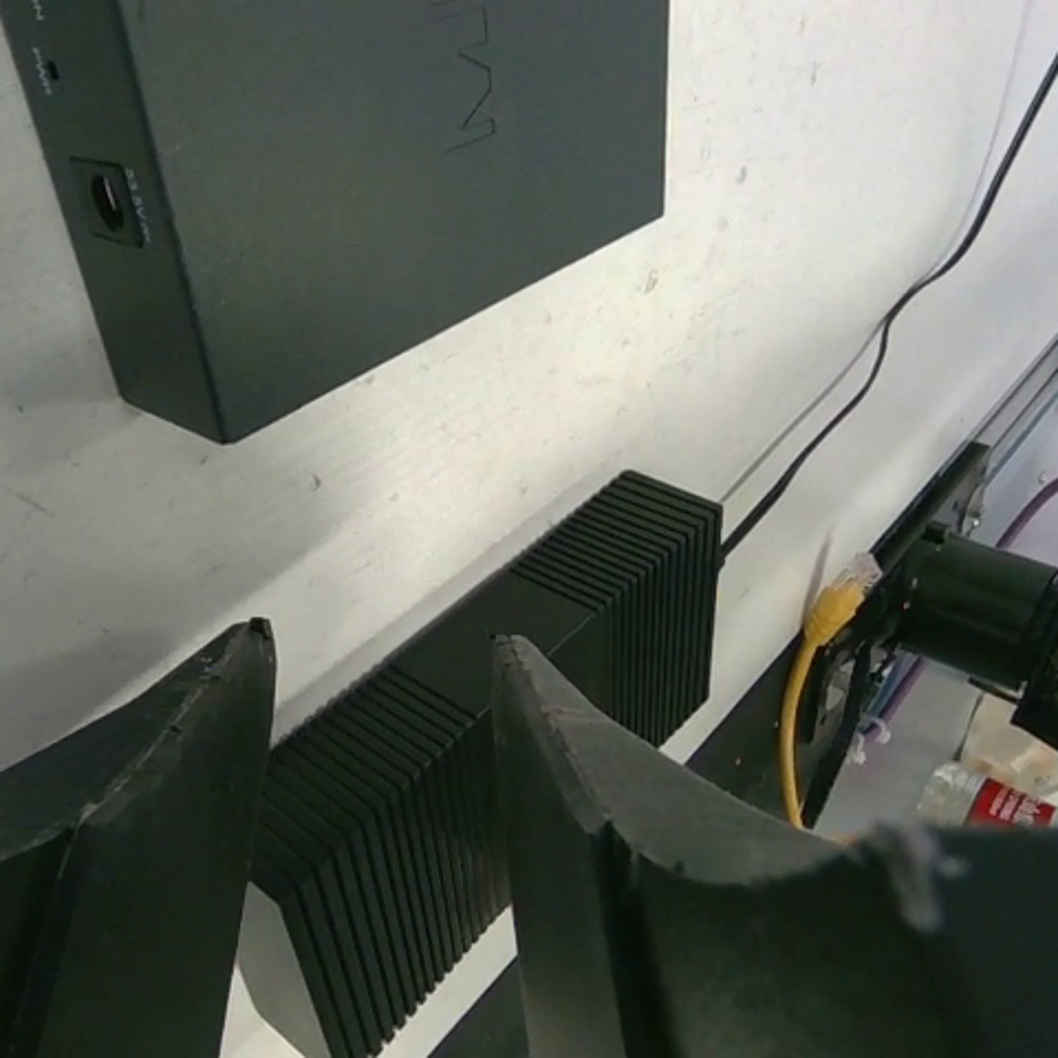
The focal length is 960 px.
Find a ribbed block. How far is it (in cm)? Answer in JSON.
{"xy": [380, 871], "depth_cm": 17.3}
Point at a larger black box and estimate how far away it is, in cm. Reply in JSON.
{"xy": [336, 164], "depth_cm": 11.7}
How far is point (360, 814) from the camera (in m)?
0.166
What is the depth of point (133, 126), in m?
0.099
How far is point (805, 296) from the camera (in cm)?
28.9
